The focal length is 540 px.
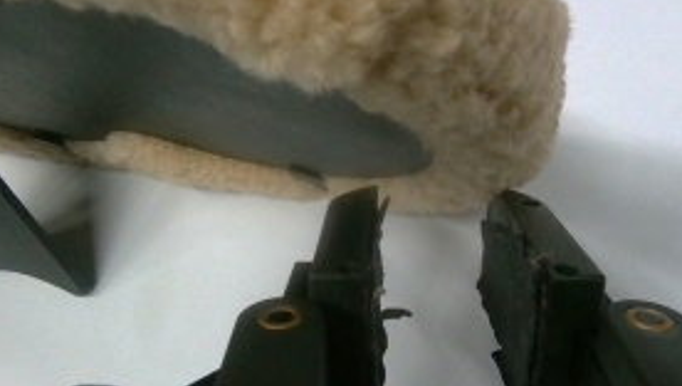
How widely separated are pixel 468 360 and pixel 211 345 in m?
0.069

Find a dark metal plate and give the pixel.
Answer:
(139, 87)

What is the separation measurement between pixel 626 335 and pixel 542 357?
13 mm

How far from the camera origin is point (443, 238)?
0.143m

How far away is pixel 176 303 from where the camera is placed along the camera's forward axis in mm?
158

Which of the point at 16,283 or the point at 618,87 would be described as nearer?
the point at 618,87

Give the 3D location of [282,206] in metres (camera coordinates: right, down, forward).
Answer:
(-0.017, 0.004, 0.164)

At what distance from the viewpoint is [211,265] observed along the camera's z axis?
0.161 metres

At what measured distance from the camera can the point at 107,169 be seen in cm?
19.2

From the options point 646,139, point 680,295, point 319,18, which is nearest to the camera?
point 319,18

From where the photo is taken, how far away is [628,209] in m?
0.131

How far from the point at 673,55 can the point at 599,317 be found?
0.116 metres

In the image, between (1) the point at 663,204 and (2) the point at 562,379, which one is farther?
(1) the point at 663,204

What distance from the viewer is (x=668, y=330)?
2.48 inches

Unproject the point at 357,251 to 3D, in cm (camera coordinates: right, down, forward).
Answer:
(0.2, 0.9, 7.9)

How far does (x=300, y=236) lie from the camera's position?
0.156 m

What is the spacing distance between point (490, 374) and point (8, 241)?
0.457 feet

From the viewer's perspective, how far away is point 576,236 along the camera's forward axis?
132 millimetres
